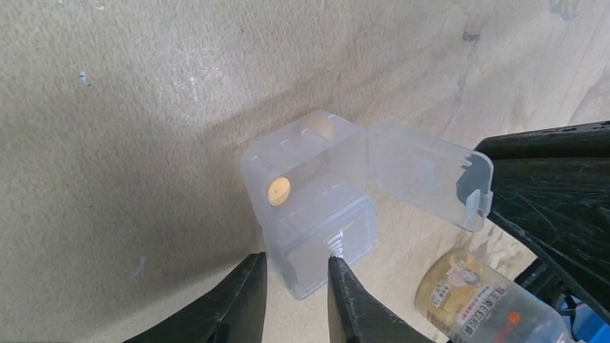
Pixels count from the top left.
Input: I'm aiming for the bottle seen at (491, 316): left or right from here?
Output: right
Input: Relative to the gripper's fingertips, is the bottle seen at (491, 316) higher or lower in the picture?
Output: lower
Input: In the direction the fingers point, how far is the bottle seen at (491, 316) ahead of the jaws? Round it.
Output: around 2 centimetres
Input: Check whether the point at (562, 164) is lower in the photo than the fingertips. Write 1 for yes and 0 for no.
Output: 0
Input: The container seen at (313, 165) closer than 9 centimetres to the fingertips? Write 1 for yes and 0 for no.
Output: 1
